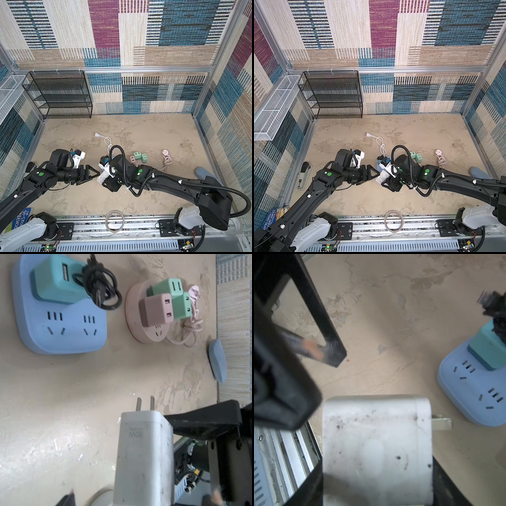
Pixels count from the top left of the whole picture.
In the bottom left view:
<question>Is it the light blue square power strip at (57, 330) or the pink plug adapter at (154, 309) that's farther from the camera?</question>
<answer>pink plug adapter</answer>
